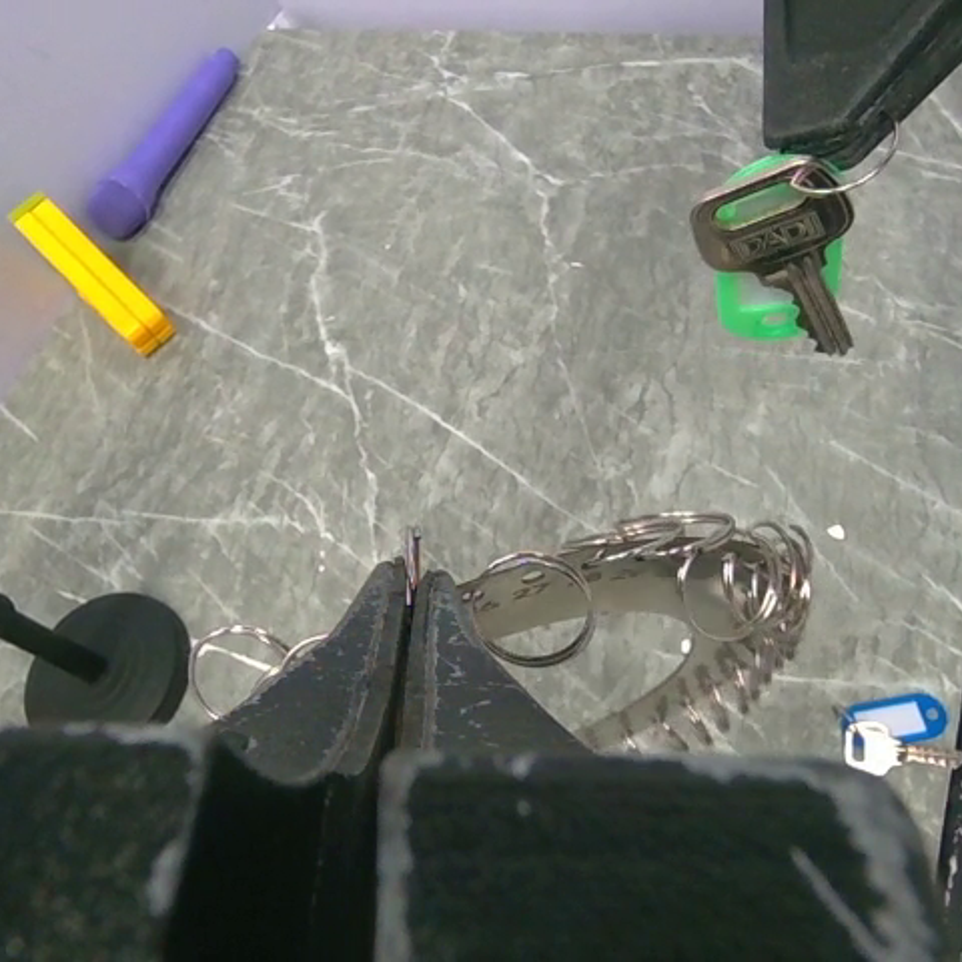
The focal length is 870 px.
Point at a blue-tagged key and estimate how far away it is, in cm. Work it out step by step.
Location: (914, 716)
Edge pixels: (842, 718), (946, 718)
Apparent size = 946 - 842 = 104 px
True size ≈ 4.9 cm
Distance from the camera = focal length · true size / apparent size = 870 · 4.9 / 104 = 41.0 cm
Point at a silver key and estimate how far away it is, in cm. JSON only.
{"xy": [766, 229], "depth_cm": 14.4}
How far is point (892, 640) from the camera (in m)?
0.444
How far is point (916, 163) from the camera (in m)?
0.592
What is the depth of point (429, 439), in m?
0.579
